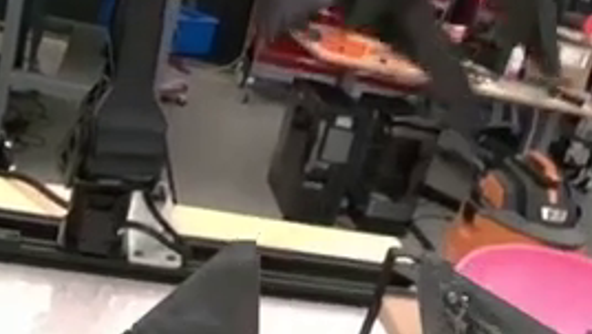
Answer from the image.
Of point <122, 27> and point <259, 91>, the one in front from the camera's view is point <122, 27>.
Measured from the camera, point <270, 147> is 364 cm away.
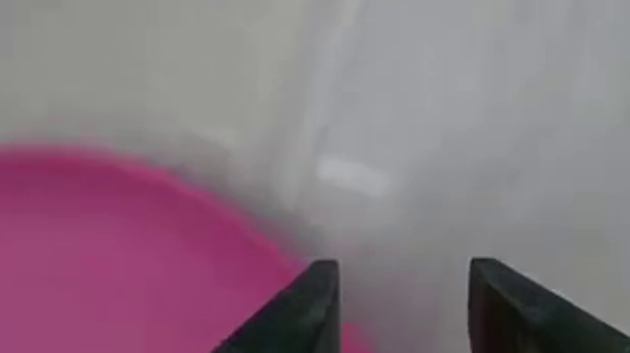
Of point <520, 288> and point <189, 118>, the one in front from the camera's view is point <520, 288>.
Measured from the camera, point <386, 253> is 17 cm away.
